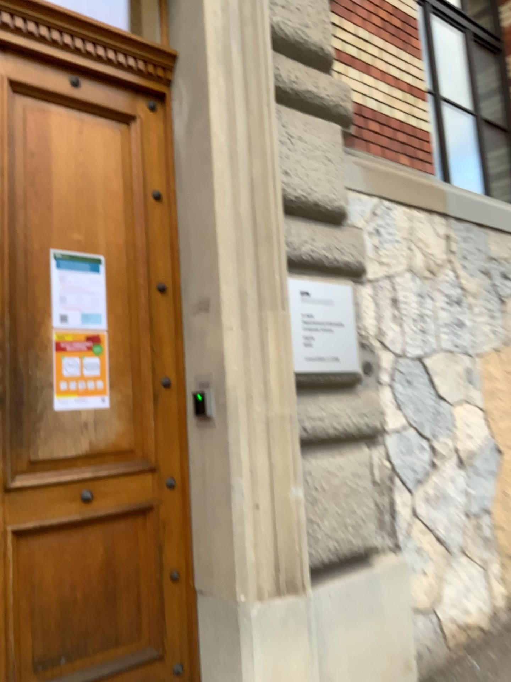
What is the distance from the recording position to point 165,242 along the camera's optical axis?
245cm

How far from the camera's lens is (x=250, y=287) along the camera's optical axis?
224cm

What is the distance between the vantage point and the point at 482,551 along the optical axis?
3.16 m

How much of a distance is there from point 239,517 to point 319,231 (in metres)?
1.29

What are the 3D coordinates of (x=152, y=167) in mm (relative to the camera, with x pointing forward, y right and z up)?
(2482, -445, 717)

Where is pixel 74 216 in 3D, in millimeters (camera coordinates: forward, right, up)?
(2244, -704, 461)

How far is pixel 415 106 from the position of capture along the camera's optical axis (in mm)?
3607

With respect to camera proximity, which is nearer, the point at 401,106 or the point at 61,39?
the point at 61,39

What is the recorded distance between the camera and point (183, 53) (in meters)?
2.49

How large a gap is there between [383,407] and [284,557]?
96 cm

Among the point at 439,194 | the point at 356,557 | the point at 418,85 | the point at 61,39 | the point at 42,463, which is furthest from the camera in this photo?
the point at 418,85

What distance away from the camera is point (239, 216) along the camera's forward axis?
7.42ft

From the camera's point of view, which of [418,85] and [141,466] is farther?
[418,85]

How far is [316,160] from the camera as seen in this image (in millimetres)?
2648

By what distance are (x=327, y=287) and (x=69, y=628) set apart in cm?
166

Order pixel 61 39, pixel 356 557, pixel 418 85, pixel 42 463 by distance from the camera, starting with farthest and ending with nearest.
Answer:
1. pixel 418 85
2. pixel 356 557
3. pixel 61 39
4. pixel 42 463

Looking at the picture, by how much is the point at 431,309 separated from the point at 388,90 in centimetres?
135

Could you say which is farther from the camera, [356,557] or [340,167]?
[340,167]

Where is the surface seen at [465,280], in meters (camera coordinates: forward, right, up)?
(3.44, 1.27, 0.32)

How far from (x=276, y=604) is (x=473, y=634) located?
1.49m

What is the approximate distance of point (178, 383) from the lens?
2.35 meters

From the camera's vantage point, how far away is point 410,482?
9.32ft

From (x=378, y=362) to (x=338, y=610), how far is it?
1118 millimetres
